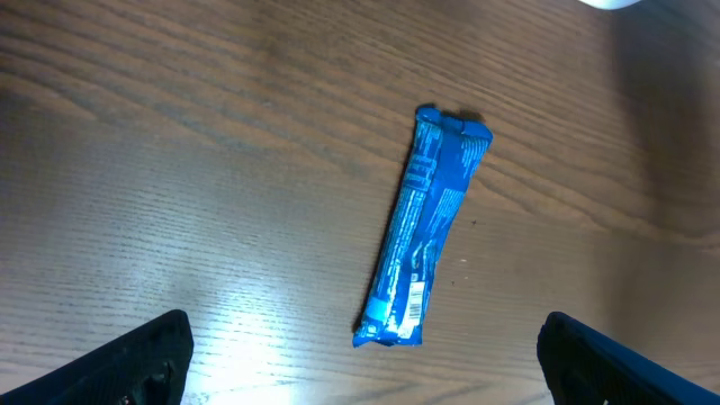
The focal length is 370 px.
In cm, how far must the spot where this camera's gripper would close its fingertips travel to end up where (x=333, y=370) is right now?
25.0

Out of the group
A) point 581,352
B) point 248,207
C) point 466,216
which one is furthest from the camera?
point 466,216

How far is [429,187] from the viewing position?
27.4 cm

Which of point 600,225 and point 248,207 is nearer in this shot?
point 248,207

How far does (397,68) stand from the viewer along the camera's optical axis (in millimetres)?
273

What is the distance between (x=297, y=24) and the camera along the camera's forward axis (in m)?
0.247

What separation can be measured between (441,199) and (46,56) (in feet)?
0.881

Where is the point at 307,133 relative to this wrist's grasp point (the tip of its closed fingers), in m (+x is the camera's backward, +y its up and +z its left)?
(-0.170, 0.085, 0.039)

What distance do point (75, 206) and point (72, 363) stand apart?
21.7 cm

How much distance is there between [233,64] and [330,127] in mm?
77

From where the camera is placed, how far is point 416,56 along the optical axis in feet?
0.902

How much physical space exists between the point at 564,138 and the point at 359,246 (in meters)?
0.210

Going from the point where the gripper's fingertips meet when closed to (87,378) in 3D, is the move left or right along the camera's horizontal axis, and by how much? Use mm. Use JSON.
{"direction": "left", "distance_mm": 48}

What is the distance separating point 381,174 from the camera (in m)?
0.288

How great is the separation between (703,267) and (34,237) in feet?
2.098

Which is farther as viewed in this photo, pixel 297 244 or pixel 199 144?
pixel 297 244

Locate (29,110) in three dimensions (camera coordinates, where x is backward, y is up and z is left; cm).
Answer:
(-21.8, 5.6, 20.1)

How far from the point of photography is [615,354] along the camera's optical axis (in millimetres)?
69

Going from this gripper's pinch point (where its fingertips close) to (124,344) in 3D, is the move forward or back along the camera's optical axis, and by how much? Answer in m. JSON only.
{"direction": "back", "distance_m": 0.020}

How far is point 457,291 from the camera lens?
0.334 meters

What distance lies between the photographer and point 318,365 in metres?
0.312

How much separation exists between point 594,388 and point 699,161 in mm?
442

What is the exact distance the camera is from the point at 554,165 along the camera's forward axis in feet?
1.088

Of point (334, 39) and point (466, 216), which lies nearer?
point (334, 39)

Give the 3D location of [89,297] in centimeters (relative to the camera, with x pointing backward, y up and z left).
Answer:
(-25.0, -6.5, 19.0)

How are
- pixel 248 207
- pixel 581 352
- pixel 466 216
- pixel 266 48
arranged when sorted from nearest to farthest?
1. pixel 581 352
2. pixel 266 48
3. pixel 248 207
4. pixel 466 216

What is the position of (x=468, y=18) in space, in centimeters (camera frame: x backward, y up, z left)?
(-27.9, 14.2, -8.1)
